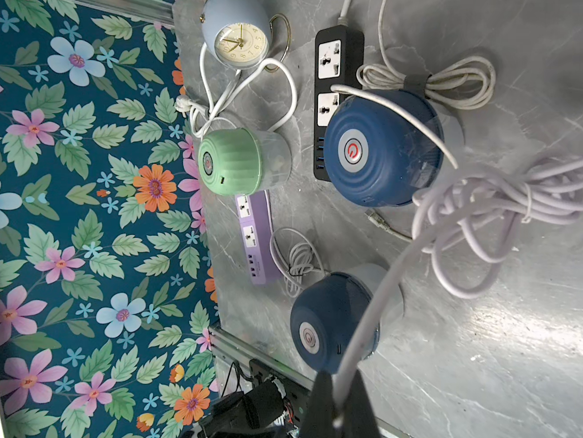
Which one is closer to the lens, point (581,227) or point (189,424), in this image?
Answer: Point (581,227).
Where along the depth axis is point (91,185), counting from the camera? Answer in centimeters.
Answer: 68.6 cm.
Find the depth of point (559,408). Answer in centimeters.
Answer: 22.6 cm.
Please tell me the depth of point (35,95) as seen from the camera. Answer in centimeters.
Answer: 62.9 cm.
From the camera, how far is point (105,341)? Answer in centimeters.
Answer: 70.7 cm.
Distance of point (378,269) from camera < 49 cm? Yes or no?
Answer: Yes.
